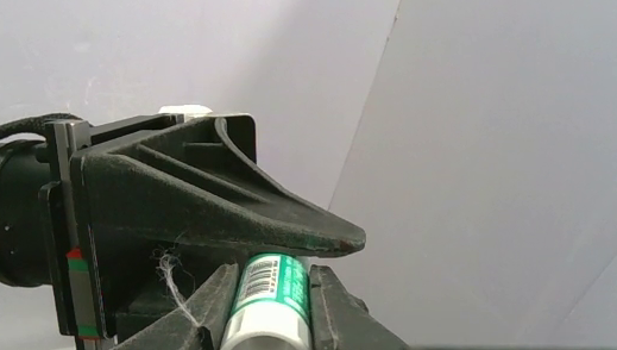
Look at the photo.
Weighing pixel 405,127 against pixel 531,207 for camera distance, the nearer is pixel 531,207.
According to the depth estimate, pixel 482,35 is 26.3 inches from the camera.
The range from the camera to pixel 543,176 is 23.9 inches.
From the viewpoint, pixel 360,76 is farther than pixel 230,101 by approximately 4.1 inches.
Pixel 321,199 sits 34.8 inches from the camera.
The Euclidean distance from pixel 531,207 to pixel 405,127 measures 8.8 inches.
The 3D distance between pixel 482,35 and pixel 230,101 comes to 13.1 inches.
